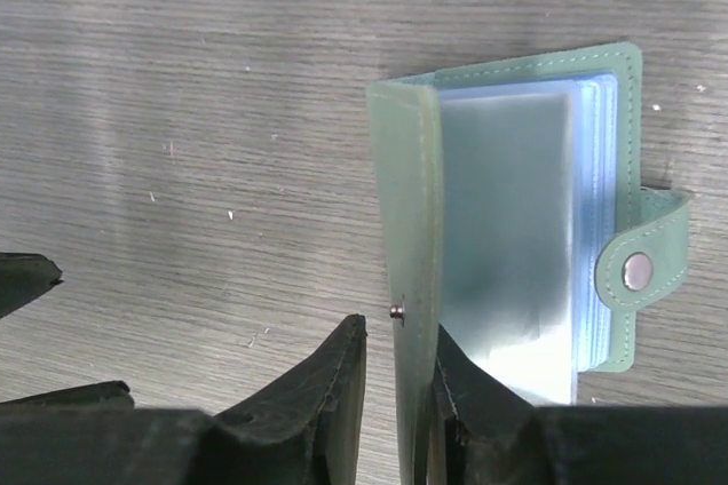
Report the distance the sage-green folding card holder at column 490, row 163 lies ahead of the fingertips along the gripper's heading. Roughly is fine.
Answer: Approximately 0.03 m.
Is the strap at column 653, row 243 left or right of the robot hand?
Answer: Right.
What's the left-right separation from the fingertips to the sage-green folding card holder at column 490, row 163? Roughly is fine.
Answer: Right: 0.03 m.
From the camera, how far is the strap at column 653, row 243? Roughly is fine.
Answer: Approximately 0.12 m.
